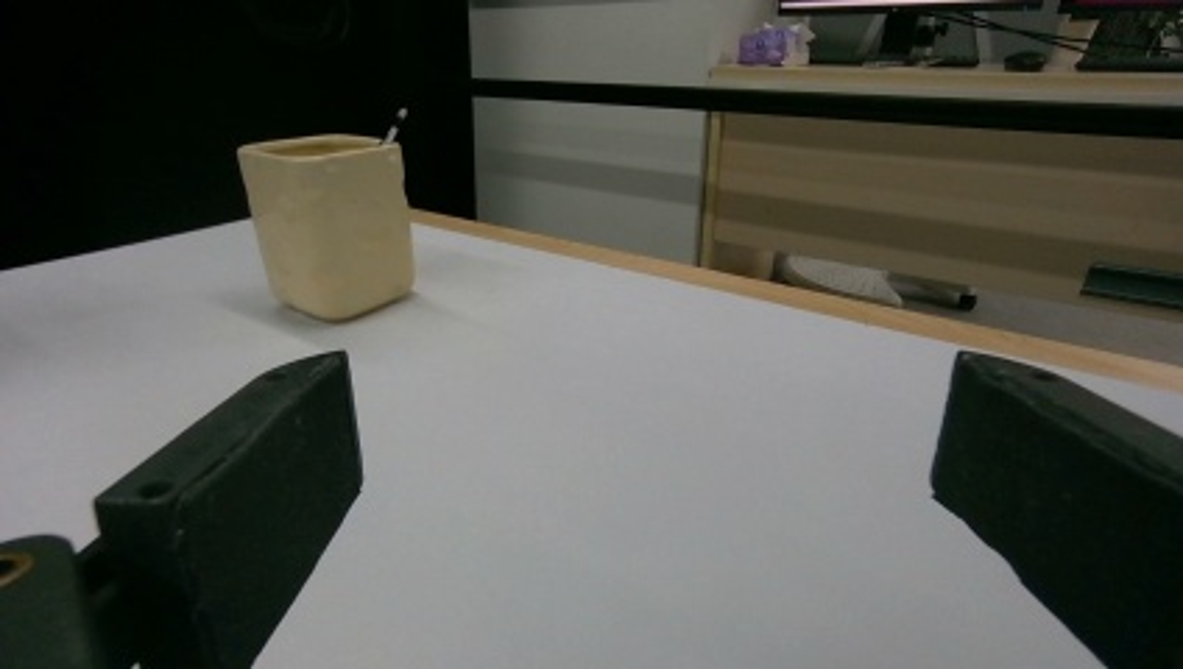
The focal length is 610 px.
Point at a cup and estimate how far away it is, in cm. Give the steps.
Position in the image: (330, 213)
Edges: (258, 237), (409, 215)
Apparent size = sqrt((409 - 258)^2 + (237 - 215)^2) = 153 px
Physical size ≈ 10.0 cm
Distance = focal length * physical size / apparent size = 610 * 10.0 / 153 = 39.9 cm
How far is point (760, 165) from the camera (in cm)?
144.7
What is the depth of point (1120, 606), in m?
0.07
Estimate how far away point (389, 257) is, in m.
0.42
